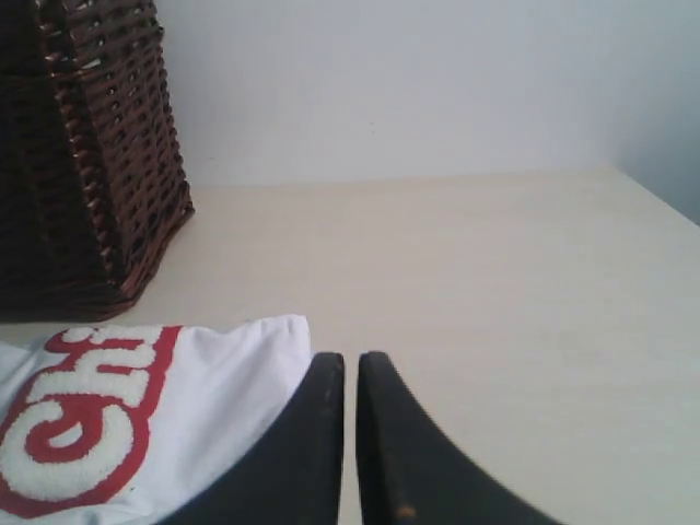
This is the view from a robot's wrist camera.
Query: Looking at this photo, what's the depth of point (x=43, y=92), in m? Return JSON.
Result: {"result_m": 0.376}
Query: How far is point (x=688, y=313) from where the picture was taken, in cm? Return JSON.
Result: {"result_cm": 45.5}
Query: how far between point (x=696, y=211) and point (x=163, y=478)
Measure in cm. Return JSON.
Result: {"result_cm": 76.9}
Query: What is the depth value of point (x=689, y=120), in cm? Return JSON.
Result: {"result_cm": 68.7}
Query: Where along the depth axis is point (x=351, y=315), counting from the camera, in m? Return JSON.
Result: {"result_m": 0.459}
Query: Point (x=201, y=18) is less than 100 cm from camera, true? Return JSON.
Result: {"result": true}
